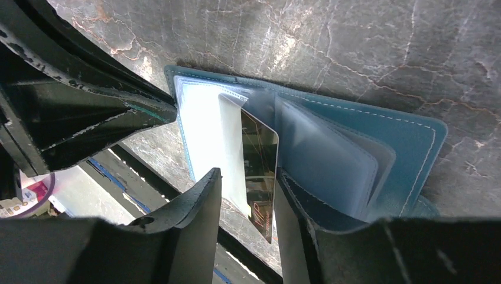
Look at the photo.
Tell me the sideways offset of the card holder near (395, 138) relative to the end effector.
Right by 67 millimeters
